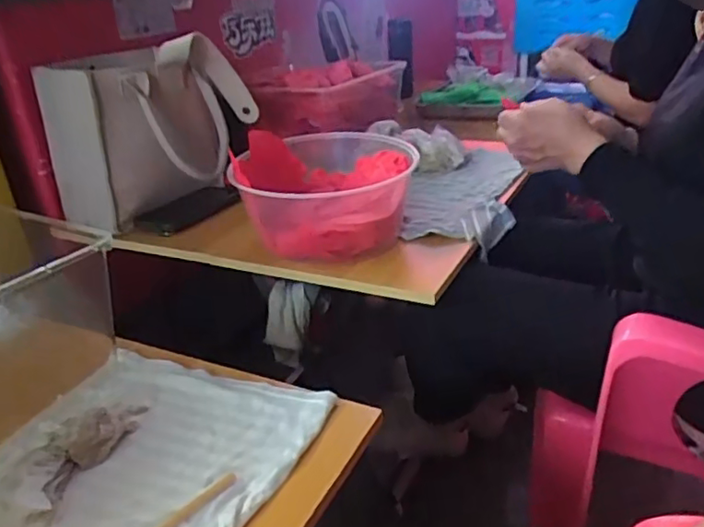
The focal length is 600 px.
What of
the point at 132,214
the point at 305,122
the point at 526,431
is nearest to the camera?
the point at 132,214

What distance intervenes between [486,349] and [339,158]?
45.5 cm

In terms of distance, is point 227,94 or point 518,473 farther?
point 518,473

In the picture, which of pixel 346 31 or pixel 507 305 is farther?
pixel 346 31

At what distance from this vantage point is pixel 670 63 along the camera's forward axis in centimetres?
119.8

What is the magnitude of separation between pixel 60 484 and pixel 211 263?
1.098 feet

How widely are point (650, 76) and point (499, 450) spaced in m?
0.802

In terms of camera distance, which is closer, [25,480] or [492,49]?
[25,480]

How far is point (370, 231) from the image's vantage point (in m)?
0.705

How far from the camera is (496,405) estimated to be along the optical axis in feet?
3.758

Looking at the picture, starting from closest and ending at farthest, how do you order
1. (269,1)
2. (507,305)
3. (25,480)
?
(25,480) < (507,305) < (269,1)

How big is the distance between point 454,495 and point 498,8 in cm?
180.8

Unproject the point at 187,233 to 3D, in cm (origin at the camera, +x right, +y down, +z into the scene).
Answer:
(-22.6, -4.1, 82.5)

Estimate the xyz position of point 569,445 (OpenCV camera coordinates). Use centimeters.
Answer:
(28.0, 23.4, 77.2)

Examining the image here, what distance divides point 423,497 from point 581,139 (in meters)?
0.800

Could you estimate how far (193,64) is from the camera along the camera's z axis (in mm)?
851

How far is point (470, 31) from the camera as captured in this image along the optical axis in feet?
7.135

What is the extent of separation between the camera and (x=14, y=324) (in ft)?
2.354

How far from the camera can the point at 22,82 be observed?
0.818 metres

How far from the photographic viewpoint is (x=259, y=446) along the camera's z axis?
504 mm

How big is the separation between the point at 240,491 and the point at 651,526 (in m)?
0.303

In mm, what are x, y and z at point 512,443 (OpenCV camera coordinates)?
(314, 352, 1173)

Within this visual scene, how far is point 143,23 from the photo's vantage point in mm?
1013
